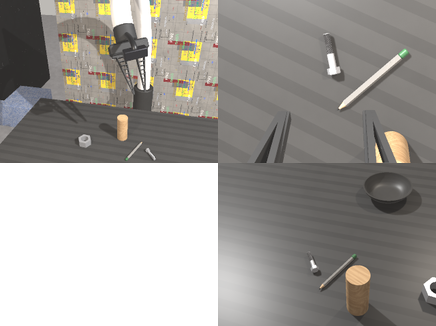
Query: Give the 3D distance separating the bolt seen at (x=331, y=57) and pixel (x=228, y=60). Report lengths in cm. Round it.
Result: I get 12 centimetres.
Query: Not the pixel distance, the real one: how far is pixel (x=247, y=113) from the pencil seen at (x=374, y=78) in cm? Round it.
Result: It comes to 16 centimetres.
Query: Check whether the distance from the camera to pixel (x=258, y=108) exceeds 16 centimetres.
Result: yes
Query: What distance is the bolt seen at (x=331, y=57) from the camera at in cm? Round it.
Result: Its depth is about 34 centimetres.
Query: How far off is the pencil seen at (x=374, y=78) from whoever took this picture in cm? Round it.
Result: The pencil seen at (x=374, y=78) sits about 34 centimetres away.
